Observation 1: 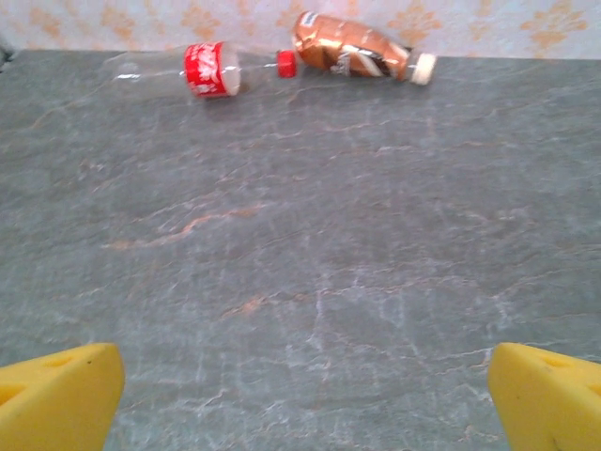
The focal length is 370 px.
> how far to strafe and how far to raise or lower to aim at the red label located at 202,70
left 4.7 inches, then up 1.8 inches
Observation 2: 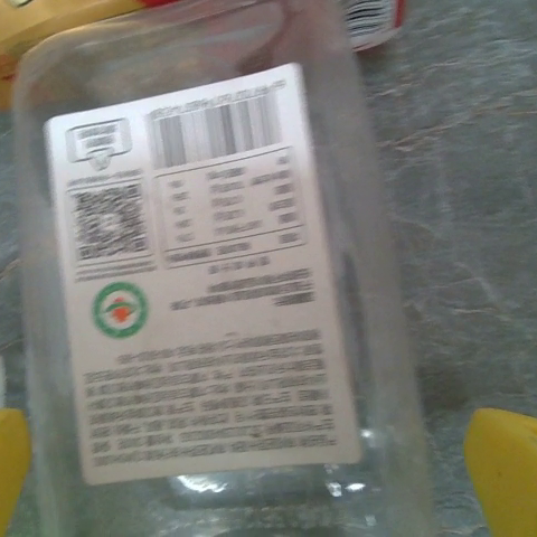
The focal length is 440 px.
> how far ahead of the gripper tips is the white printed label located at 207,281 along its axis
0.6 inches
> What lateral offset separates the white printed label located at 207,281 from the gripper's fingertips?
left 0.3 inches
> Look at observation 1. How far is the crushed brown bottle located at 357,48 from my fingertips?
15.4 inches
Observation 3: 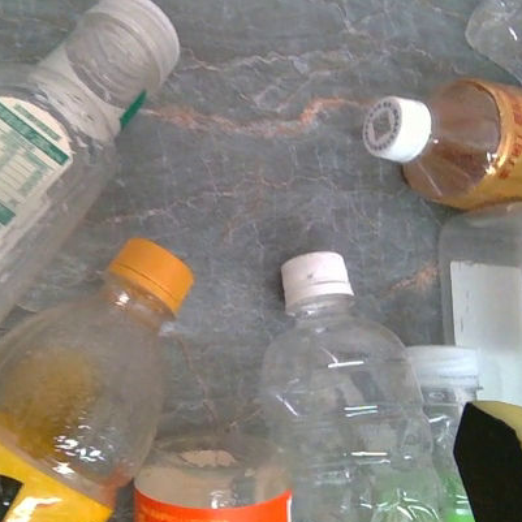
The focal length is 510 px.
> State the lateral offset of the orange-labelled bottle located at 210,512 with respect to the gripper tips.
right 0.1 inches
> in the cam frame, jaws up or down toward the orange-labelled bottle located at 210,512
down
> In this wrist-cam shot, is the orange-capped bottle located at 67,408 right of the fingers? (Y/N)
N
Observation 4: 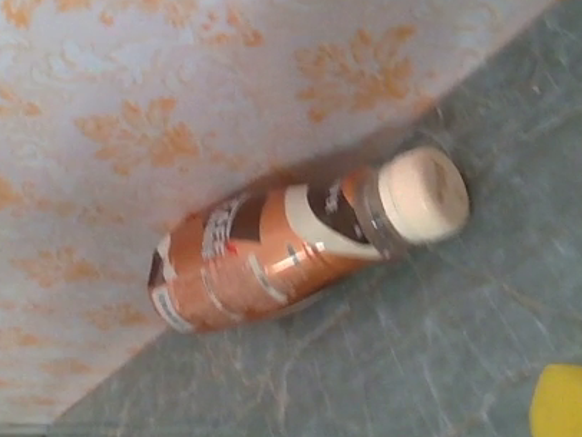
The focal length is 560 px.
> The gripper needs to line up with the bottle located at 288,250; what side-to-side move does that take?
right 0.6 inches
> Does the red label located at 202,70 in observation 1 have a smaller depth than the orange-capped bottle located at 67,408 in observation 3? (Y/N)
N
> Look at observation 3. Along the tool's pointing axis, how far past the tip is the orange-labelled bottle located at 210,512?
1.5 inches
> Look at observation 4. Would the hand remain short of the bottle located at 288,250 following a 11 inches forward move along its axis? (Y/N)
N
